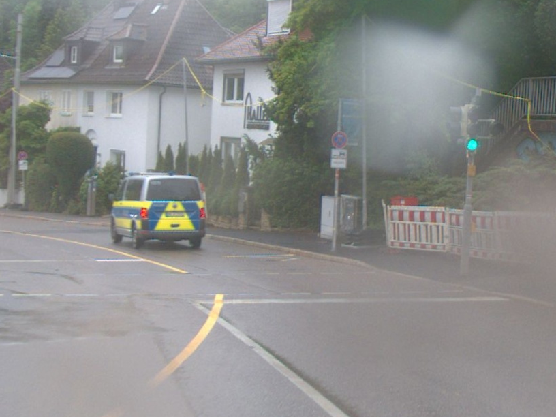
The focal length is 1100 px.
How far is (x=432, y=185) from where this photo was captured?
27.2 m

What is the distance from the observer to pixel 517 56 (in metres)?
30.8

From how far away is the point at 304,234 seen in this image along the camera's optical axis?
34.8 meters

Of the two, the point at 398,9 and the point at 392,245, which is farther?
the point at 398,9

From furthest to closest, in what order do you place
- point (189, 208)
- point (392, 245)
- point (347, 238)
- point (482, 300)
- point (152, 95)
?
point (152, 95) > point (347, 238) > point (189, 208) > point (392, 245) > point (482, 300)

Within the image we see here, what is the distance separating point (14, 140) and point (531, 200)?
3776 cm

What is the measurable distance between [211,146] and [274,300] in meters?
32.0

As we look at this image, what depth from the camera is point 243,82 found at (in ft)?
159

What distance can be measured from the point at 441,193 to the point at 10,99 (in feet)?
153

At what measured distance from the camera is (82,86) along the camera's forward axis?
58.8 metres

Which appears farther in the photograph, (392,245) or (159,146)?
(159,146)

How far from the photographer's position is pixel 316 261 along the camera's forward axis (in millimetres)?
25452

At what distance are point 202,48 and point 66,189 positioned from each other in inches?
394

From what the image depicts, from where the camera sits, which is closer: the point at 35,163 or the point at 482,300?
the point at 482,300

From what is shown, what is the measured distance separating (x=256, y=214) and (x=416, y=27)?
1075 cm

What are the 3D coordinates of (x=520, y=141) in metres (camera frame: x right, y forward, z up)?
(6.27, 28.22, 1.65)

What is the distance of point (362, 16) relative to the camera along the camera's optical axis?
1138 inches

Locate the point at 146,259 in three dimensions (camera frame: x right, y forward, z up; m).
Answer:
(-3.05, 25.81, -1.15)

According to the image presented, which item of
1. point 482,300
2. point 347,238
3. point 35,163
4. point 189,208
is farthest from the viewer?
point 35,163

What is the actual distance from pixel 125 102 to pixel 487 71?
89.2 ft

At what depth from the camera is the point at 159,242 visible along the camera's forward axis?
1147 inches

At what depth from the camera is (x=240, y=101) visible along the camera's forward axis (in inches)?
1814

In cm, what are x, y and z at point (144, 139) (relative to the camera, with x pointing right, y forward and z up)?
(-648, 5368, 319)
